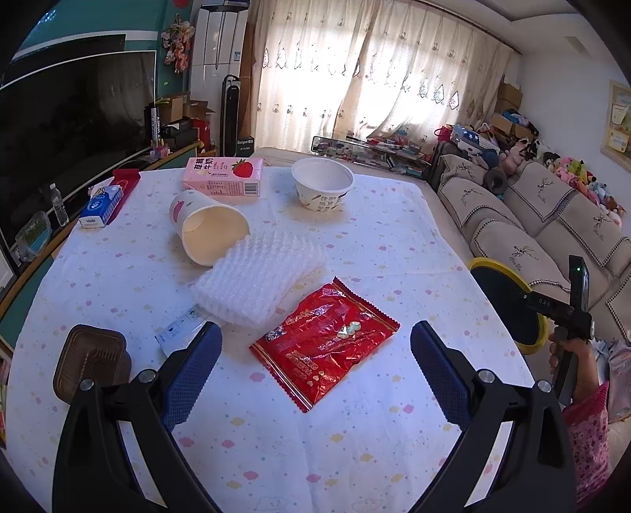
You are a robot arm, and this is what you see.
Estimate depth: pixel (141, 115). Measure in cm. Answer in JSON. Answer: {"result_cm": 125.3}
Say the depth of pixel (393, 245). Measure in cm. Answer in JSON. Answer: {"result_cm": 31.5}
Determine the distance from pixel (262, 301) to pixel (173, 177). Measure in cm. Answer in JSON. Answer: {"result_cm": 33.1}
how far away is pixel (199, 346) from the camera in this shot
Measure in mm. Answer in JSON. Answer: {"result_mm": 85}
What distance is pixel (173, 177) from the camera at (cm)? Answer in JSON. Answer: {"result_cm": 35.1}
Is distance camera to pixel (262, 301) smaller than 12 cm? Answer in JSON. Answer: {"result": false}
